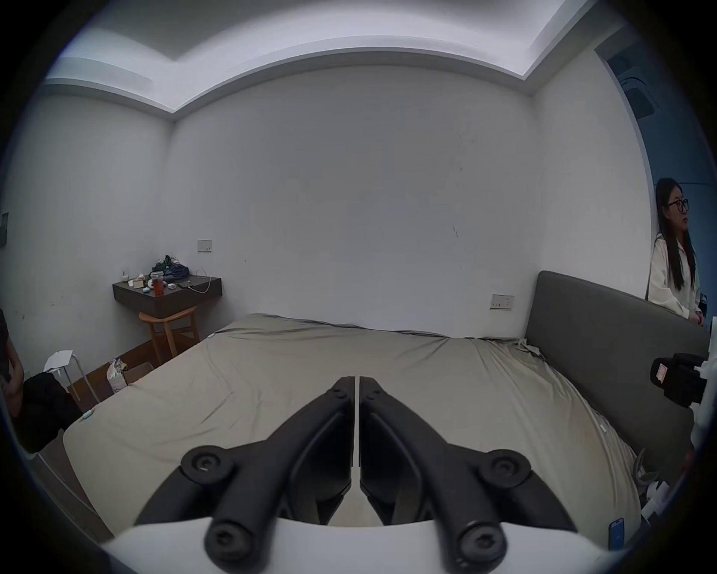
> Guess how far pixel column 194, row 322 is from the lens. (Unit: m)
1.249 m
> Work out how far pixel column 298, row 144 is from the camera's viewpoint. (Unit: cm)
114.5 cm
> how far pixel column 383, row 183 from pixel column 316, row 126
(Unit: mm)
607 mm
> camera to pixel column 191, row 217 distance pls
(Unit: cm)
135.5 cm
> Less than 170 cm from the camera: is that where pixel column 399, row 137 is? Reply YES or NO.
YES
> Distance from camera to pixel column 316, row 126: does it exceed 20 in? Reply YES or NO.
YES
